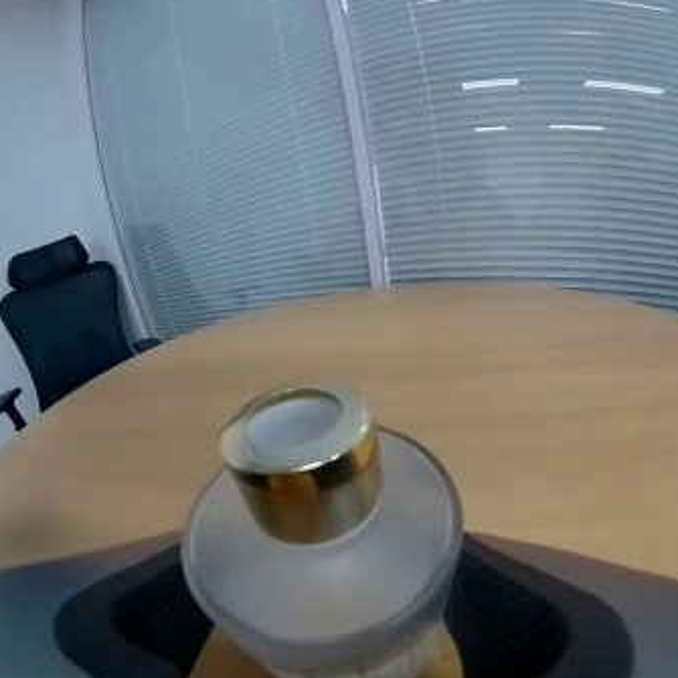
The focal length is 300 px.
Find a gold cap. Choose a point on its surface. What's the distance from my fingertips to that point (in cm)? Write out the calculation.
Where the fingertips would meet: pixel (305, 523), depth: about 10.7 cm
Gold cap: pixel (300, 452), depth: about 5.6 cm
Forward = object depth - fingertip depth = 5.6 - 10.7 = -5.1 cm
Right of the fingertips: about 0.3 cm
Down from the fingertips: about -3.9 cm
Distance = sqrt(forward^2 + right^2 + down^2) = sqrt((-5.1)^2 + 0.3^2 + (-3.9)^2) = 6.4 cm
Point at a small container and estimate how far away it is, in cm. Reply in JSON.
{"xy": [322, 541], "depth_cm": 6.3}
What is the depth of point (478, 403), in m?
0.223
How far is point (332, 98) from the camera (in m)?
0.582
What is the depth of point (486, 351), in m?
0.306
